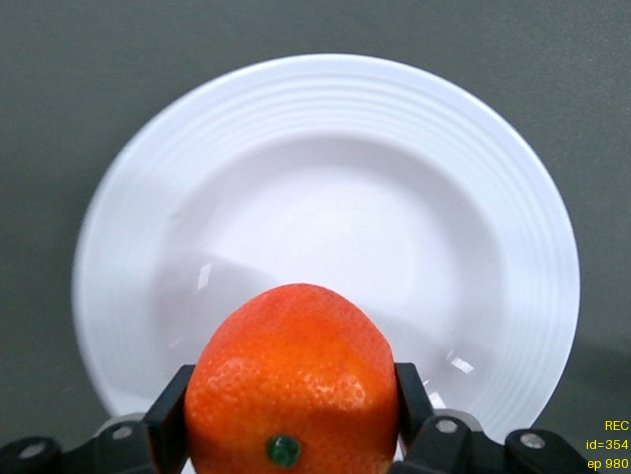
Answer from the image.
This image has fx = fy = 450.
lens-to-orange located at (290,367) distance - 12.1 cm
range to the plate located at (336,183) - 20.8 cm
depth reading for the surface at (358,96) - 18.9 cm
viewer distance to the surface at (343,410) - 11.9 cm
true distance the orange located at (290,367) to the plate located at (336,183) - 10.7 cm
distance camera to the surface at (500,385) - 21.5 cm
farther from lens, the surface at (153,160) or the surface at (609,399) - The surface at (609,399)
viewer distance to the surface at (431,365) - 22.4 cm
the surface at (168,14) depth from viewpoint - 19.7 cm
